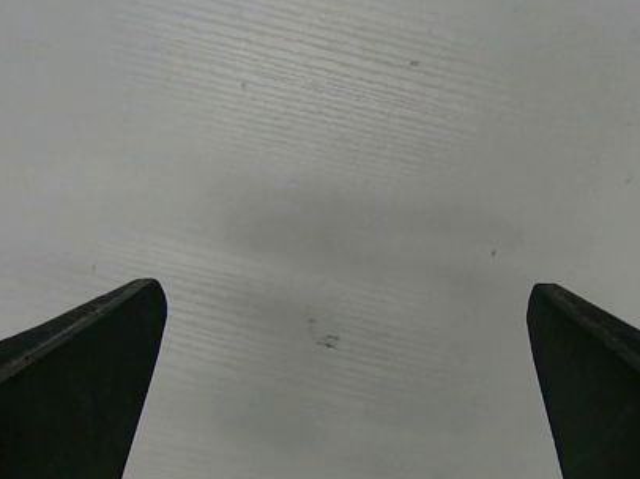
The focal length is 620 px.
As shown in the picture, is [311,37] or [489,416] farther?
[489,416]

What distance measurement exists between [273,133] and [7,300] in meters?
0.136

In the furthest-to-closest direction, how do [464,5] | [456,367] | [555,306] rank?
1. [456,367]
2. [464,5]
3. [555,306]

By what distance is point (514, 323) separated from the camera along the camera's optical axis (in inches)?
11.02

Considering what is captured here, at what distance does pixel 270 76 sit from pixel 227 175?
0.152ft

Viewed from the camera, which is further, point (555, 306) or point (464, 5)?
point (464, 5)

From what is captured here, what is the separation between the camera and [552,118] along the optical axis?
267 millimetres

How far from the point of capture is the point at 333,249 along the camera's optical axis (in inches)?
10.83

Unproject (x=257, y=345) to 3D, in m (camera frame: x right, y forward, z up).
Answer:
(-0.027, 0.281, -0.048)

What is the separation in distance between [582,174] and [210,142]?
0.166 meters

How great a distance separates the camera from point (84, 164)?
0.270 metres

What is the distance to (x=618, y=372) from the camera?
0.094 metres

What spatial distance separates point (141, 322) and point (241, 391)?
0.495 ft

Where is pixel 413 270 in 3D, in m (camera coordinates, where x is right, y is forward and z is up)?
(0.042, 0.277, -0.014)

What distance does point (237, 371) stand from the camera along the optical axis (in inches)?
11.11

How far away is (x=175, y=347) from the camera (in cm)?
28.1

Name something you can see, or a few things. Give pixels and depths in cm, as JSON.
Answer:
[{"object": "bench", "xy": [346, 73], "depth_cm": 26.5}]

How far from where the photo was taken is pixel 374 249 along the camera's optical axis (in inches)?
10.84
